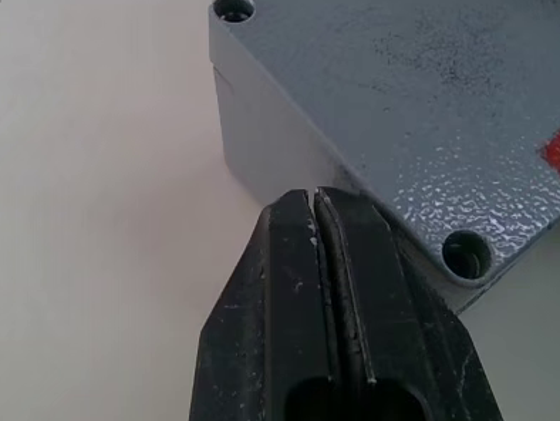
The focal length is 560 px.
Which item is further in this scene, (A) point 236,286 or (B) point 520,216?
(B) point 520,216

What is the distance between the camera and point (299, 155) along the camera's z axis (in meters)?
0.106

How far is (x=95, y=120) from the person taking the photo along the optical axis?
0.155 meters

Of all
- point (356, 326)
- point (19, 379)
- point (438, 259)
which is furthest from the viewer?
point (19, 379)

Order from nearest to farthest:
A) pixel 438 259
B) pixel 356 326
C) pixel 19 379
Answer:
1. pixel 356 326
2. pixel 438 259
3. pixel 19 379

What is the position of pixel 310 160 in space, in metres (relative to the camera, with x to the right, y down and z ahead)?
(0.006, -0.009, 0.103)

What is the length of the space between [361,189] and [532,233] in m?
0.028

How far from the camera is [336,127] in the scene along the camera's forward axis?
0.097 meters

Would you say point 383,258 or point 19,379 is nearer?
point 383,258

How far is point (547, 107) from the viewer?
0.331 ft

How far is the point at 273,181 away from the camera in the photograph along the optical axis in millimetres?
122

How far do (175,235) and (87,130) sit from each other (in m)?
0.042

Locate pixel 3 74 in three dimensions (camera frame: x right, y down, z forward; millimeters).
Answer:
(-83, -40, 160)

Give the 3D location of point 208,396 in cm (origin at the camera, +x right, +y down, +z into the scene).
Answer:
(-0.8, 1.9, 6.0)

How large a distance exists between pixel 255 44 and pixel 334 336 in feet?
0.198

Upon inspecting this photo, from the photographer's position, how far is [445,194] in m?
0.093

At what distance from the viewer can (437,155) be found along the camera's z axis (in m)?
0.095

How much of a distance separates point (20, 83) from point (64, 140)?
0.026m

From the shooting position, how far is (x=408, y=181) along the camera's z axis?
3.67 inches

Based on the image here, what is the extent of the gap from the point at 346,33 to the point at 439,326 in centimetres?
6.1

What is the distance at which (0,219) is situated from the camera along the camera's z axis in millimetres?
141

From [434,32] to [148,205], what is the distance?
0.267ft

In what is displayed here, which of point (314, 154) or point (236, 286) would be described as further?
point (314, 154)
